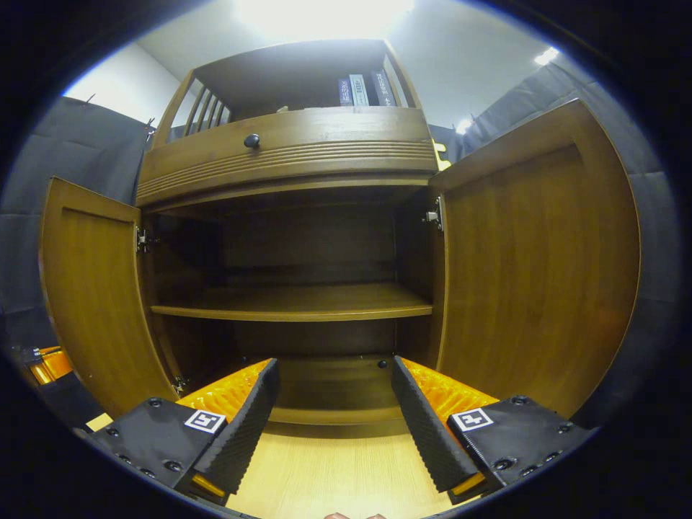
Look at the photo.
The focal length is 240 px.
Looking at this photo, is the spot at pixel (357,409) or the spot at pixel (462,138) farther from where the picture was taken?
the spot at pixel (462,138)
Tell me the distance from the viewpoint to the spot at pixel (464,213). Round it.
0.25 m
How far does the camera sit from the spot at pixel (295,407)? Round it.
0.43 m
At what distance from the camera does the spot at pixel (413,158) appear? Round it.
0.31 m
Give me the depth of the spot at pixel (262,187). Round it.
0.32 m
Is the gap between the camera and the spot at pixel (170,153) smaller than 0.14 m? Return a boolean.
false
